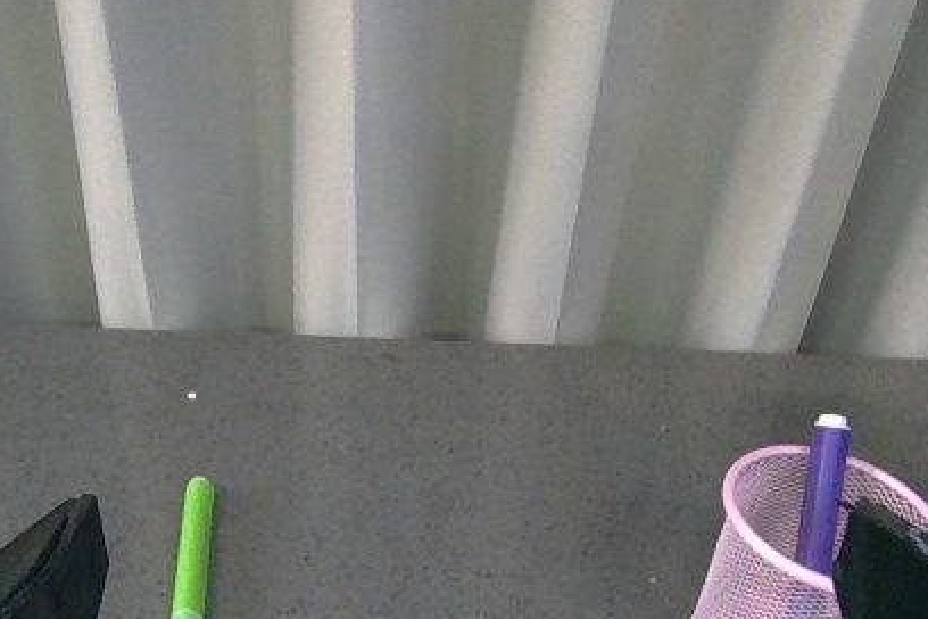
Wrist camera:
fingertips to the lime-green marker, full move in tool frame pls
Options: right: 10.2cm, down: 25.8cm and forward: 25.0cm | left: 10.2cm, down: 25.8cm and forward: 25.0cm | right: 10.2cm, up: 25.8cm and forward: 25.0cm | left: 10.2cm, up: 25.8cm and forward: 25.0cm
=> left: 10.2cm, down: 25.8cm and forward: 25.0cm
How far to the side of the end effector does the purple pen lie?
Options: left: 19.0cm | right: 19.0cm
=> right: 19.0cm
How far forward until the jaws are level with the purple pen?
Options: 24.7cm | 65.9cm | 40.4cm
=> 24.7cm
